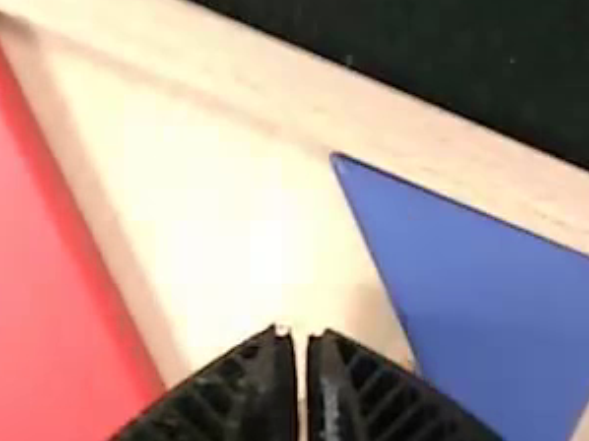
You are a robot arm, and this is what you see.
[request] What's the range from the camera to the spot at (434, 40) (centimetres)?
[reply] ~13 cm
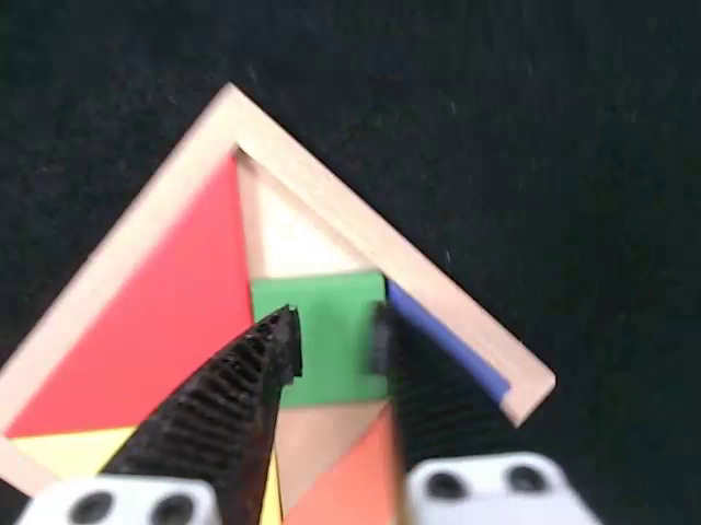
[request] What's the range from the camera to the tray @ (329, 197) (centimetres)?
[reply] ~14 cm
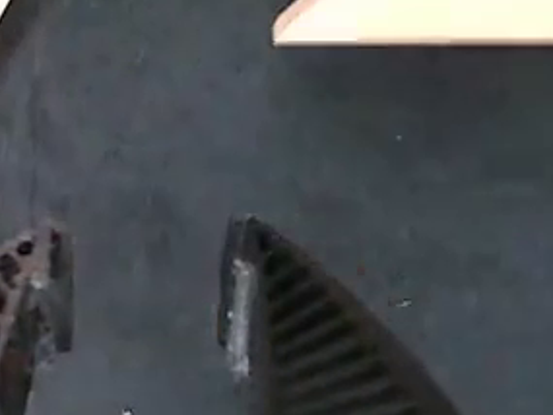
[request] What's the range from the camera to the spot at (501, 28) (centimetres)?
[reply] ~14 cm
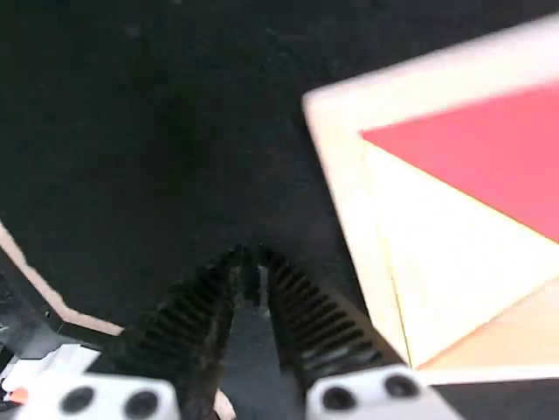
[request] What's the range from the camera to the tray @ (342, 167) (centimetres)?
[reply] ~12 cm
